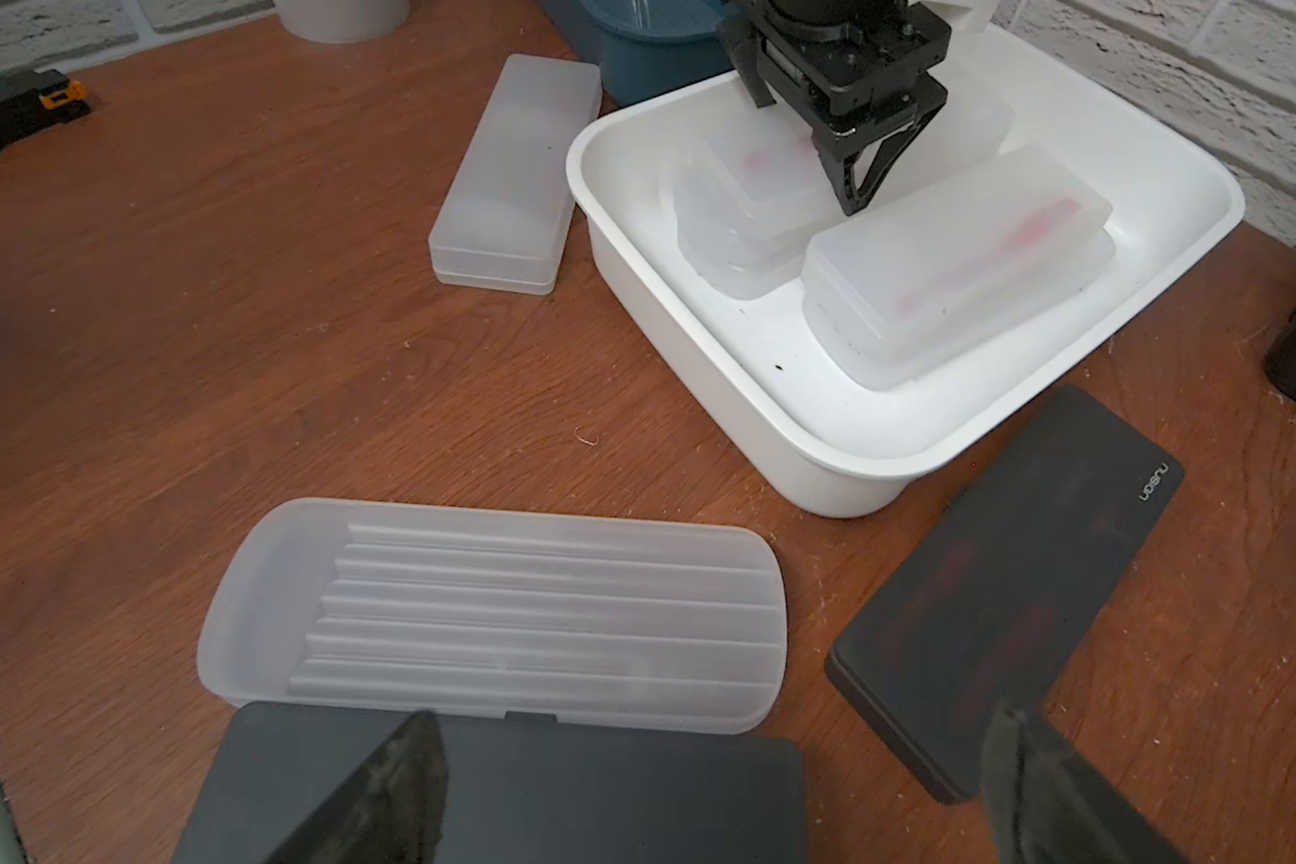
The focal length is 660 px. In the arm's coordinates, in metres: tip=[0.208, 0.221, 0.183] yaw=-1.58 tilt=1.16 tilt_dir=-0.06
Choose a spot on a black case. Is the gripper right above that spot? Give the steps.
Black case: at (969, 631)
Going straight down, the gripper lands at: (667, 860)
Offset right in the picture: about 0.117 m
Offset up in the picture: about 0.074 m
Picture right, in the arm's axes = (cos(yaw), sin(yaw)) = (cos(-1.58), sin(-1.58)) = (-0.009, -1.000)
Picture up, in the arm's axes = (-sin(yaw), cos(yaw)) = (1.000, -0.009)
Move = offset right * picture right + offset up * picture up = 0.117 * (-0.009, -1.000) + 0.074 * (1.000, -0.009) = (0.073, -0.118) m
Goal = tip + move = (0.208, 0.221) + (0.073, -0.118) = (0.281, 0.103) m
Length of the move = sqrt(0.073^2 + (-0.118)^2) = 0.139 m
Lined up (within 0.02 m)? 0.139 >= 0.02, so no
